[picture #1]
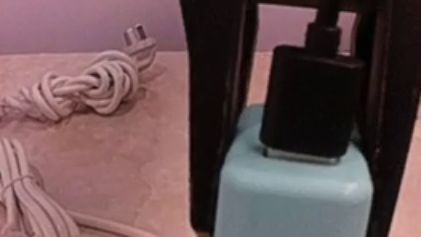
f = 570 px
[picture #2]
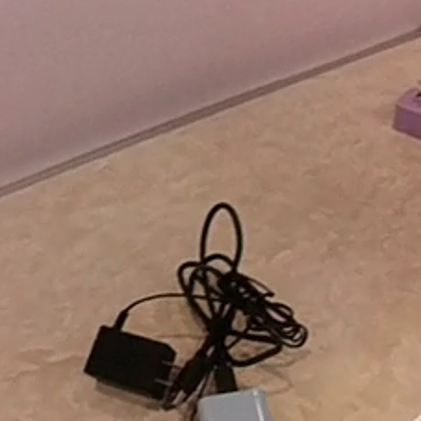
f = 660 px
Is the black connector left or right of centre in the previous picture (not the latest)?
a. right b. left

a.

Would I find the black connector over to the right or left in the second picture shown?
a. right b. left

b.

